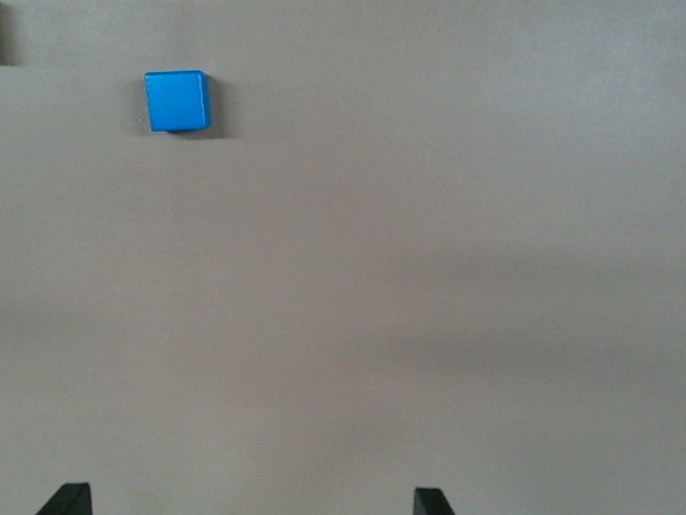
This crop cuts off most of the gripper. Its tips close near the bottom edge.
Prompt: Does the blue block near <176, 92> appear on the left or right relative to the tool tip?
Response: left

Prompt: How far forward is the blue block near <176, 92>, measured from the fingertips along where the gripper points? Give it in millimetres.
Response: 342 millimeters

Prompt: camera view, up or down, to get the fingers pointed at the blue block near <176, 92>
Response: up

